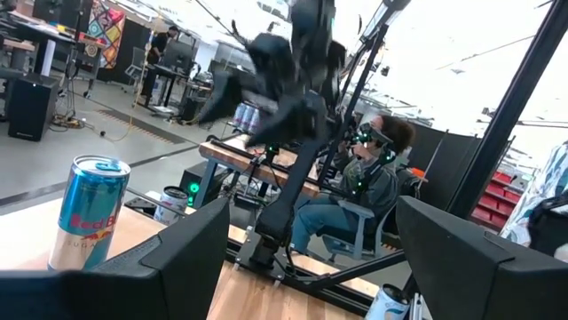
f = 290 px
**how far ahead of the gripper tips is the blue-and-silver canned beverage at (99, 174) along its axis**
14.8 cm

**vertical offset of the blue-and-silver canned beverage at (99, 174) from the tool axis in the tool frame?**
4.6 cm down

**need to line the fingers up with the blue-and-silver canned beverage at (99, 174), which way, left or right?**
left

